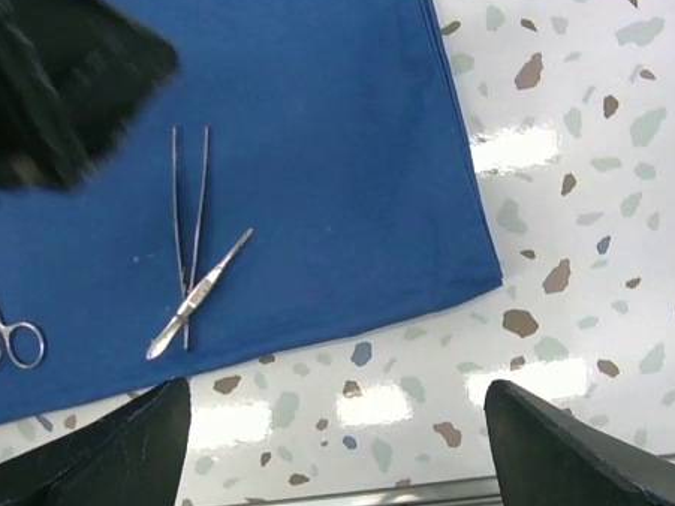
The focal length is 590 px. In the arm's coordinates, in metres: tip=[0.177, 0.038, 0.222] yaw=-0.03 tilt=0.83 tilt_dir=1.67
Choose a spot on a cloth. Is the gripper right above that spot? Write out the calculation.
Cloth: at (316, 74)
Spot straight below the gripper: (391, 334)
Error right in the image ≈ -0.044 m
Error up in the image ≈ 0.155 m
Image right, in the arm's axes = (cos(yaw), sin(yaw)) = (cos(-0.03), sin(-0.03)) = (1.000, -0.030)
Image up, in the arm's axes = (-sin(yaw), cos(yaw)) = (0.030, 1.000)
Move = error right × image right + error up × image up = -0.044 × (1.000, -0.030) + 0.155 × (0.030, 1.000) = (-0.039, 0.156) m
New position = tip + move = (0.177, 0.038) + (-0.039, 0.156) = (0.138, 0.194) m
Distance to move = √((-0.039)² + 0.156²) = 0.161 m
Lined up (within 0.02 m)? 0.161 ≥ 0.02, so no
